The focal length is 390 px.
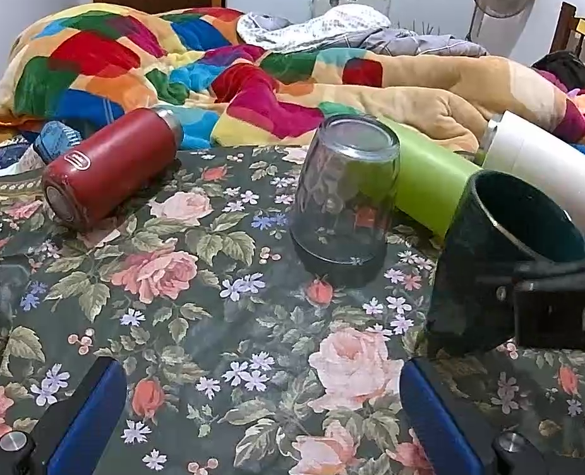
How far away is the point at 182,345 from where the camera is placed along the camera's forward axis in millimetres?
212

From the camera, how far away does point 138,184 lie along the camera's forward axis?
0.953 ft

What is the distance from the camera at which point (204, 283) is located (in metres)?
0.247

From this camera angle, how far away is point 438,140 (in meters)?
0.628

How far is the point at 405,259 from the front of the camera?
0.276m

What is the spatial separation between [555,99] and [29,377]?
92.8 centimetres

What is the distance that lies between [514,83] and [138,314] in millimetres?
758

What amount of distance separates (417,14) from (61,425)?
2.391m

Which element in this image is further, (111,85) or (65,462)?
(111,85)

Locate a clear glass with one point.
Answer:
(343, 200)

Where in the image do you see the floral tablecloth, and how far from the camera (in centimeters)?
(198, 356), 20.8 centimeters

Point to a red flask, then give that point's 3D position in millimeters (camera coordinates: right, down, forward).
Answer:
[110, 166], at (-133, -54, 260)

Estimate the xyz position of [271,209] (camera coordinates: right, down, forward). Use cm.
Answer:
(-1.6, -2.2, 30.0)

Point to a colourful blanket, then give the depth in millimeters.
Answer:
(198, 58), 802 millimeters

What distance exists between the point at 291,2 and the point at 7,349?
2145mm

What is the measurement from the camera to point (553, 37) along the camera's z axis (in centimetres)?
135.7

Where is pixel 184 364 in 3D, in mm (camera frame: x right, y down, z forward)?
(-60, 71, 203)

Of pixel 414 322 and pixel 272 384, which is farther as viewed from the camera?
pixel 414 322

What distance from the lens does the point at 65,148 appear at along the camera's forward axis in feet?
1.626

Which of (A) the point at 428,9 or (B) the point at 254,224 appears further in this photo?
(A) the point at 428,9

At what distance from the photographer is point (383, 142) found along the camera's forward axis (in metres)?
0.233
